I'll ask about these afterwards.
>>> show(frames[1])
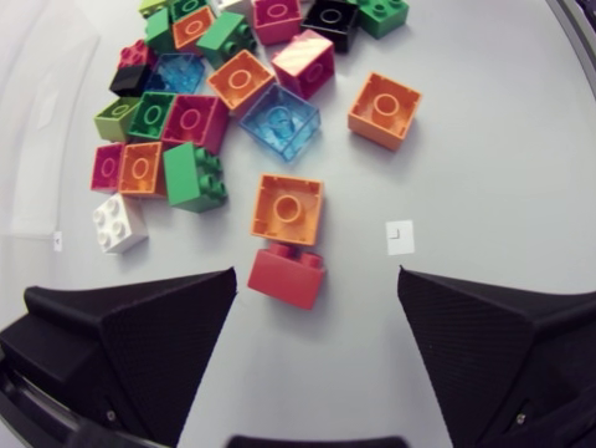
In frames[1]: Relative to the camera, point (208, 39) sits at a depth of 14.3 cm.
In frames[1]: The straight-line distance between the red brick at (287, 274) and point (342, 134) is 8.6 cm.
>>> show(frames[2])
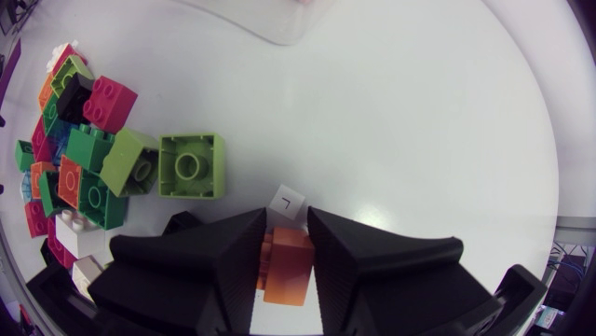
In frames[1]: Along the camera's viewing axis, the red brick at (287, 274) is 12.4 cm out.
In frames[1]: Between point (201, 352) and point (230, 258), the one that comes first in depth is point (201, 352).
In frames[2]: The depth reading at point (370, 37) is 13.2 cm.
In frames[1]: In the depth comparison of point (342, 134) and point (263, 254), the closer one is point (263, 254).
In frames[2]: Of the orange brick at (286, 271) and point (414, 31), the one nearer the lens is the orange brick at (286, 271).
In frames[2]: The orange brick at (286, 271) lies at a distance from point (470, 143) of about 17.4 cm.
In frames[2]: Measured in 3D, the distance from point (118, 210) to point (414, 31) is 26.2 cm.
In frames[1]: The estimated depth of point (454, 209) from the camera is 14.4 cm.
